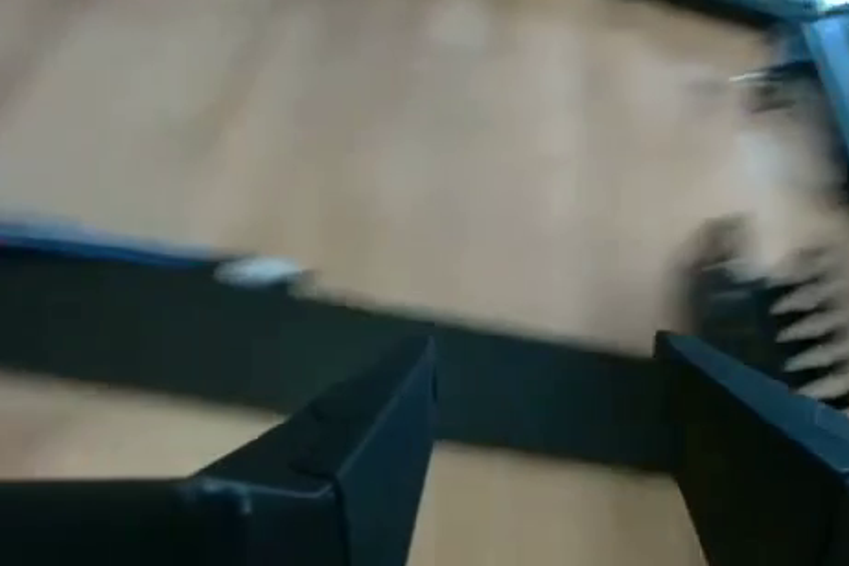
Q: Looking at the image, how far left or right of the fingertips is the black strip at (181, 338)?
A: 13.0 cm to the left
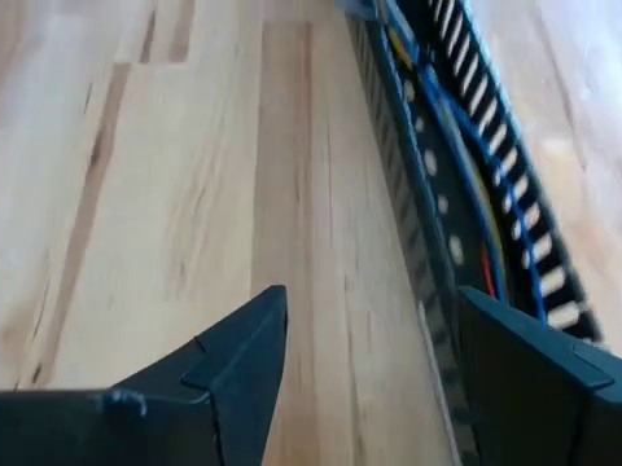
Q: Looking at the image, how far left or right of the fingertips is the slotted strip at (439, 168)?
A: 4.4 cm to the right
